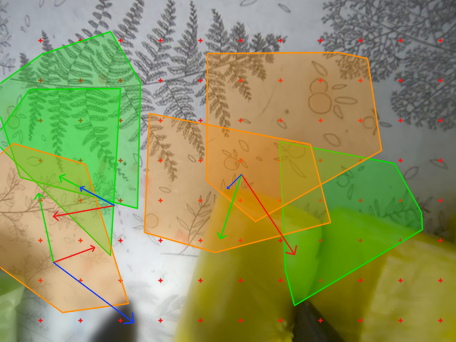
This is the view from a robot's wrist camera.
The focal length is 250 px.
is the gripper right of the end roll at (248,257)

No.

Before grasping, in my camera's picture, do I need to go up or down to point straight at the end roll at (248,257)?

up

